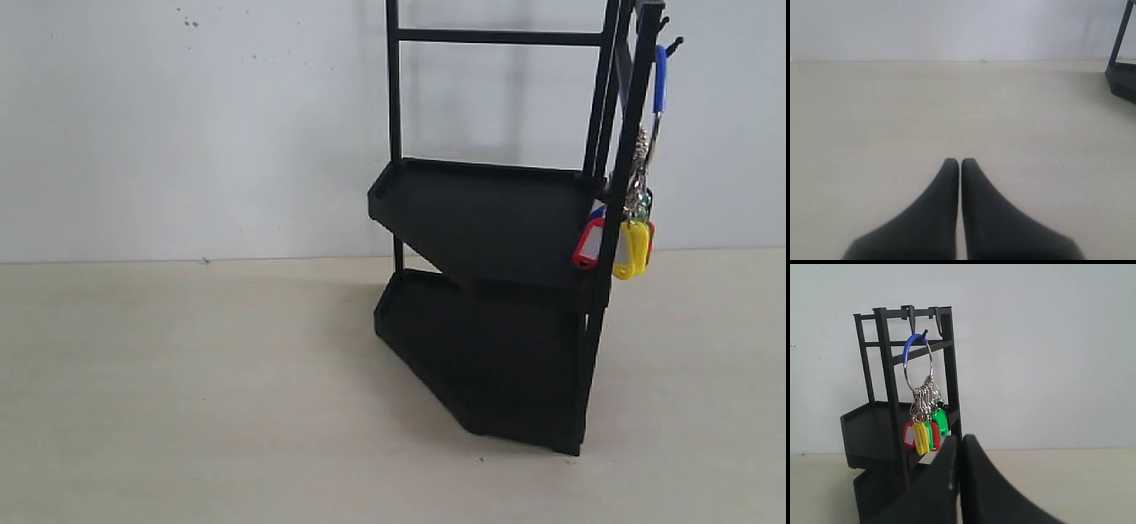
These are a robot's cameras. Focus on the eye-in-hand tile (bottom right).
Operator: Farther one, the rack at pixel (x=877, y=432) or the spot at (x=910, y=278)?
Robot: The spot at (x=910, y=278)
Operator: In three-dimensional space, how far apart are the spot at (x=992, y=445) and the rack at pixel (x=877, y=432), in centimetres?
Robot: Around 36.4 cm
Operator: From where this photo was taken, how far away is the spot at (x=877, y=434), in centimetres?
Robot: Around 47.7 cm
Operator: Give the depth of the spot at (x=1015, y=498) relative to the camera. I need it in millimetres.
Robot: Around 70 mm
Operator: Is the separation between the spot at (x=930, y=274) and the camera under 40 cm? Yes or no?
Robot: No
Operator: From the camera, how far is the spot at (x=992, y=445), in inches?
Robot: Around 29.4 in
